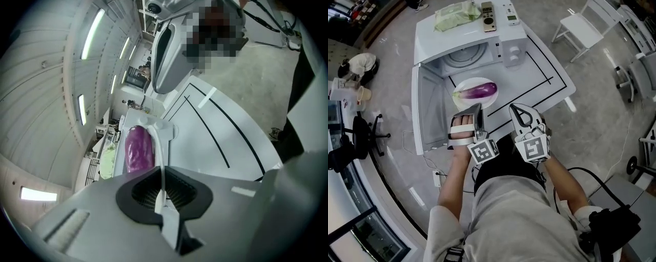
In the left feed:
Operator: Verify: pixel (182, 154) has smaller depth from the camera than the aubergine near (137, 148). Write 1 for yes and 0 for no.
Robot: 0
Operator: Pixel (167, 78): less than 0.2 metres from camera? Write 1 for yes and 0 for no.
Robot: 1
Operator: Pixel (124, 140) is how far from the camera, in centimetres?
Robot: 28.9 centimetres.
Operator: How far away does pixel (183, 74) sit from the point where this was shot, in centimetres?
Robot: 7.6 centimetres.
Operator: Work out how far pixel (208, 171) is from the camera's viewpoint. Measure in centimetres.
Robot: 20.5 centimetres.
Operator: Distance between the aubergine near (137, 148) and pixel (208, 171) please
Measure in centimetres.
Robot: 22.2 centimetres.
